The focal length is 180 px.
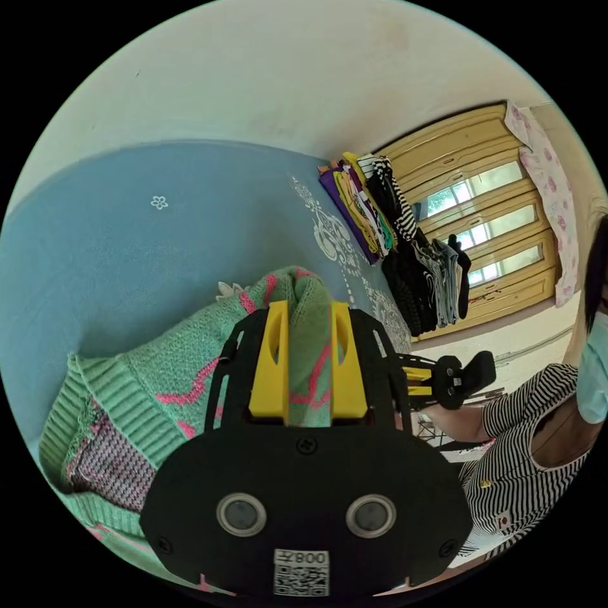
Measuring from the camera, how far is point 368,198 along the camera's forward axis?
59.1 centimetres

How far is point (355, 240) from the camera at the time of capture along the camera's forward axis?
0.676m

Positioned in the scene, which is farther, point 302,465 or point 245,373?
point 245,373

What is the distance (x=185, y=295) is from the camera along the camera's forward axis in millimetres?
183

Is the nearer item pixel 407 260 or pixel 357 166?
pixel 357 166

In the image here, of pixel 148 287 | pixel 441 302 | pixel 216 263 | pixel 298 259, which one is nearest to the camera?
pixel 148 287

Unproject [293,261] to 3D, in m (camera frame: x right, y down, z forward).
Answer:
(-0.021, -0.085, 0.348)

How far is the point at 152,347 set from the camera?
128mm

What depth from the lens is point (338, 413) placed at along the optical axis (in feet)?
0.197

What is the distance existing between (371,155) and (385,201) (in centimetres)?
17.9

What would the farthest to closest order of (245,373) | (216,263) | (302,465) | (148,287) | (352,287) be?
1. (352,287)
2. (216,263)
3. (148,287)
4. (245,373)
5. (302,465)

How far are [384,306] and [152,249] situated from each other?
2.437ft

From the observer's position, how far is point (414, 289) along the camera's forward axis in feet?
2.663

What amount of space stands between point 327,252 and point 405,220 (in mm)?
401

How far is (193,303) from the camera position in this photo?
0.188m

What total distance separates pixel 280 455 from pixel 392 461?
0.115 feet

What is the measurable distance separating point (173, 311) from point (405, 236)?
0.762 meters

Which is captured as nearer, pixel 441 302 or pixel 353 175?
pixel 353 175

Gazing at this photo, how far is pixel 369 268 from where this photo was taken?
708 mm

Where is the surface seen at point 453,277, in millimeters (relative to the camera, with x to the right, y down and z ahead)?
(719, -136, 679)

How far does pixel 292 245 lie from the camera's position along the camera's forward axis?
1.182 feet

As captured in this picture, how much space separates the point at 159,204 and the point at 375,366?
30.0 cm

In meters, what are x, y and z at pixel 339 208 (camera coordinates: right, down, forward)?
(0.135, -0.371, 0.635)
